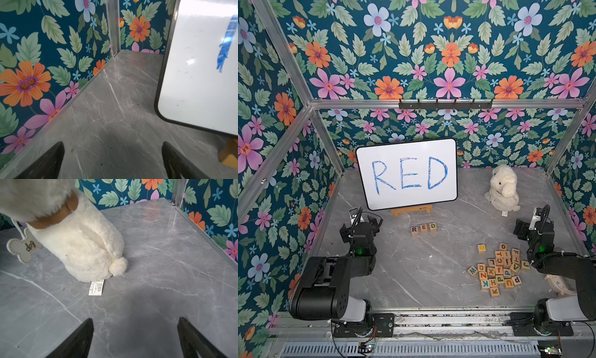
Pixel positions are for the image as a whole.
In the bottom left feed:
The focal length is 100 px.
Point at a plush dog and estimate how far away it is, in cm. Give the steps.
Pixel: (81, 244)
Endpoints: (41, 244), (79, 190)
Apparent size = sqrt((79 - 41)^2 + (244 - 190)^2) = 66 px
Physical size ≈ 8.4 cm
Depth = focal length * physical size / apparent size = 100 * 8.4 / 66 = 12.7 cm
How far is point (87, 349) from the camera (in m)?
0.092
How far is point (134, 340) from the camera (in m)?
0.144
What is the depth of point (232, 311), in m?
0.155
